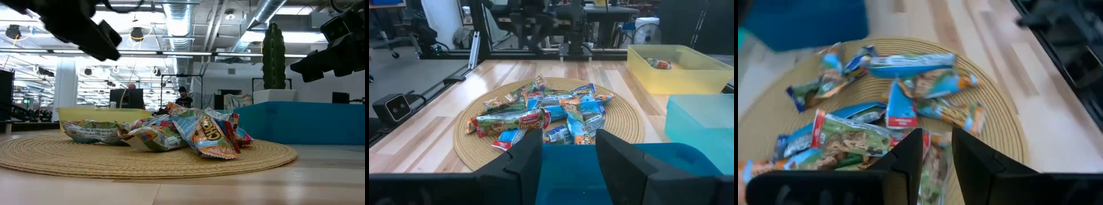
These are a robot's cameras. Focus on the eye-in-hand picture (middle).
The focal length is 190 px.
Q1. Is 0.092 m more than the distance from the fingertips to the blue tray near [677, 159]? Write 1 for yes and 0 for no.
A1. 0

